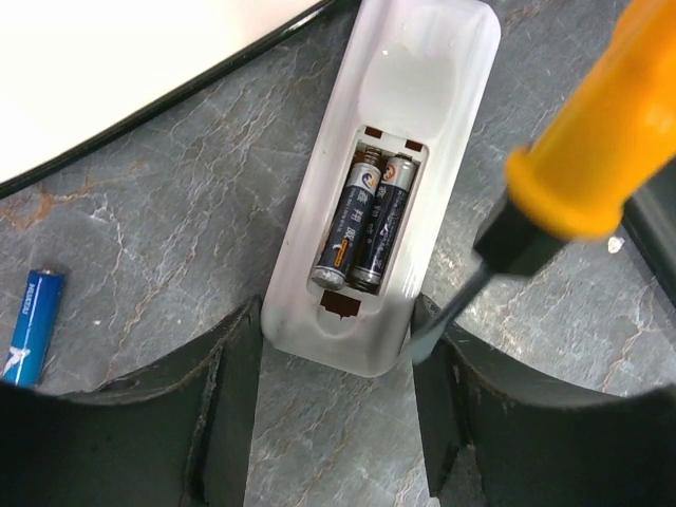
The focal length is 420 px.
(1) The spot at pixel (66, 378) is how far from the camera?
(1) 14.9 centimeters
(2) 9.5 centimeters
Solution: 1
(2) The spot at pixel (408, 266) to the spot at pixel (170, 125), how far?
(1) 36.8 centimeters
(2) 9.8 centimeters
(3) 5.0 centimeters
(4) 19.0 centimeters
Solution: 2
(3) Range to the spot at pixel (406, 73)?
(1) 13.2 centimeters
(2) 18.9 centimeters
Solution: 1
